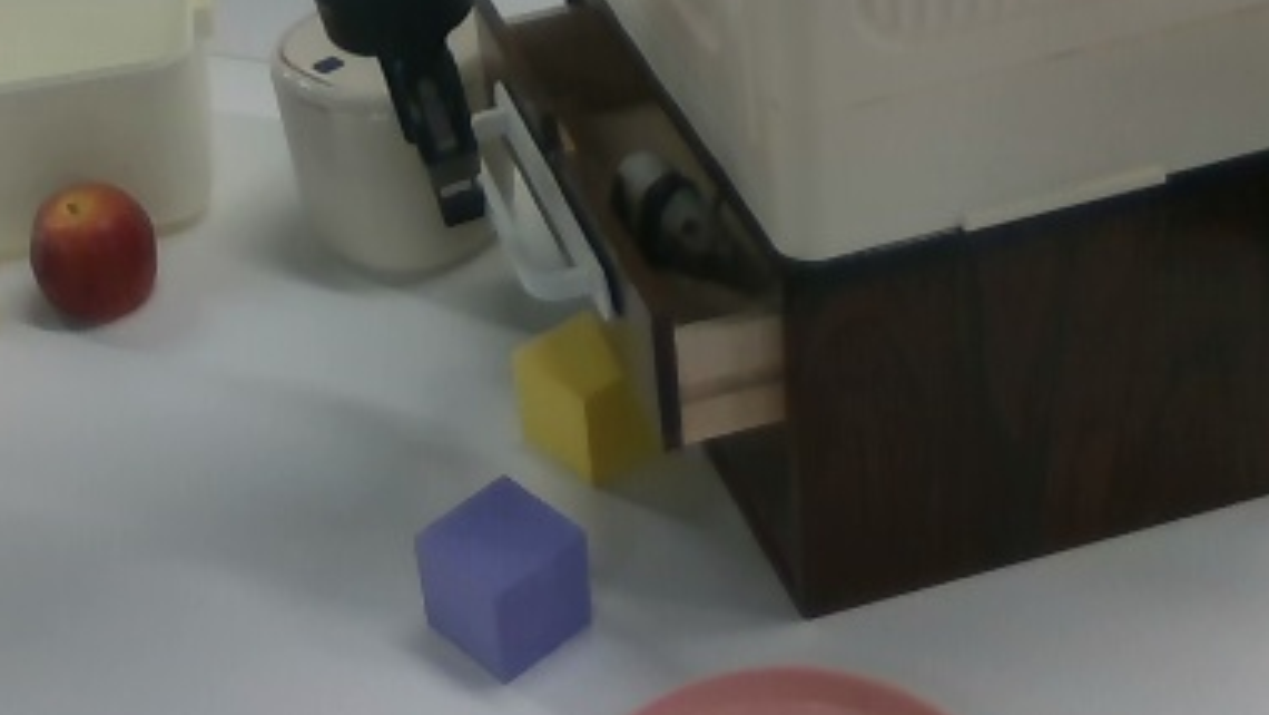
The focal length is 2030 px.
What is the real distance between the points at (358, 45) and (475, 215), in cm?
13.4
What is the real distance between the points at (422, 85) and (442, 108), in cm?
1.4
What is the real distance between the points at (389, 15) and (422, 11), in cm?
1.6
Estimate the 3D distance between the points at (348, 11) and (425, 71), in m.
0.047
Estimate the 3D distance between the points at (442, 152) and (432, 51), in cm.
4.7
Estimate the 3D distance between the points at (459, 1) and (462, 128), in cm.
5.9
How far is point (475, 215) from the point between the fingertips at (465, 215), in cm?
1.4
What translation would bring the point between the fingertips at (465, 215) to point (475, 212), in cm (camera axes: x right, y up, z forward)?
0.5, 0.2, -1.6
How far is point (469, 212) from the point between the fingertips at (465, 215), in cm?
1.7
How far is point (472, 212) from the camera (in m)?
1.023
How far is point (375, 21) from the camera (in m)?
0.921
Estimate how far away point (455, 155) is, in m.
0.945
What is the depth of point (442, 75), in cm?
94.1
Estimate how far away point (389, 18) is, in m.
0.920
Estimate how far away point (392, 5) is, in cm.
91.6
